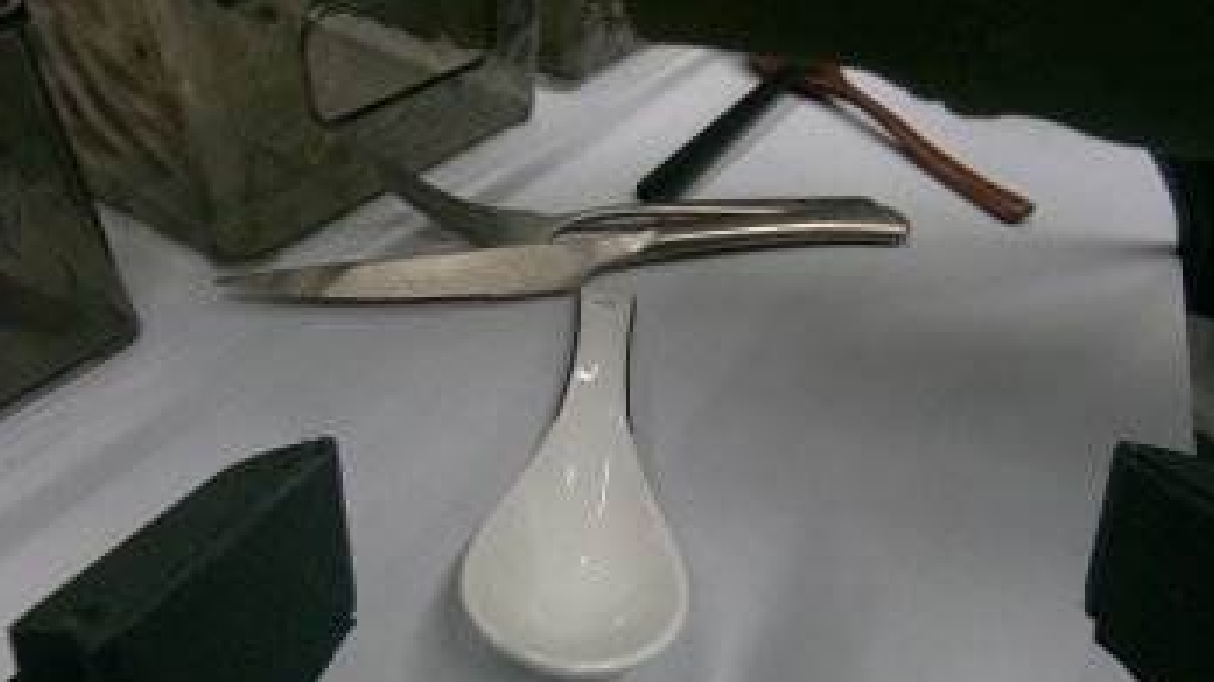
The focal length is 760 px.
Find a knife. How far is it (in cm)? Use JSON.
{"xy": [530, 267], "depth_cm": 23.2}
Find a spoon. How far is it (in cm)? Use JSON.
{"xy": [572, 571], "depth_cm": 15.0}
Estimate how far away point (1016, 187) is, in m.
0.34
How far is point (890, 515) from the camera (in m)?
0.19
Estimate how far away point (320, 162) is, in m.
0.22
